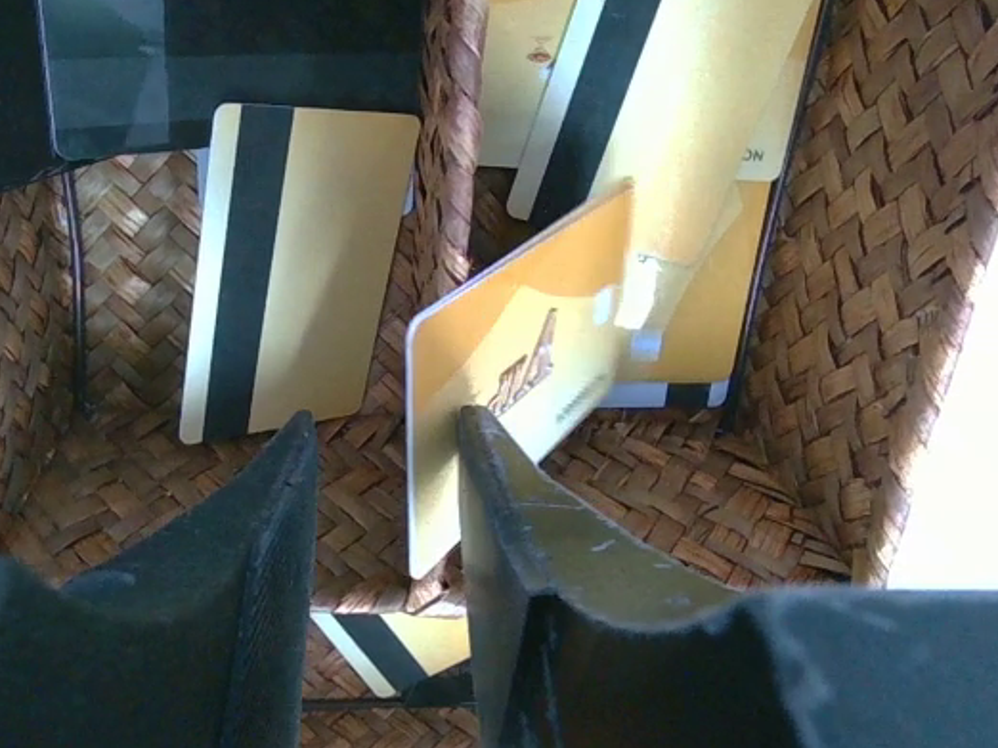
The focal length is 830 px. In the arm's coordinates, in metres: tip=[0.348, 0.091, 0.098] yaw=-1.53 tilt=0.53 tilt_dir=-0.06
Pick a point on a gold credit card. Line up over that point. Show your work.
Gold credit card: pixel (297, 238)
Going straight down, the gripper lands at: (392, 426)
Error right in the image ~ -0.020 m
Error up in the image ~ 0.020 m
Image right, in the arm's axes = (cos(yaw), sin(yaw)) = (cos(-1.53), sin(-1.53)) = (0.041, -0.999)
Image up, in the arm's axes = (-sin(yaw), cos(yaw)) = (0.999, 0.041)
Move = error right * image right + error up * image up = -0.020 * (0.041, -0.999) + 0.020 * (0.999, 0.041) = (0.019, 0.021) m
Goal = tip + move = (0.348, 0.091) + (0.019, 0.021) = (0.367, 0.112) m
Distance to move = sqrt(0.019**2 + 0.021**2) = 0.028 m
Lined up already (within 0.02 m)? 0.028 >= 0.02, so no
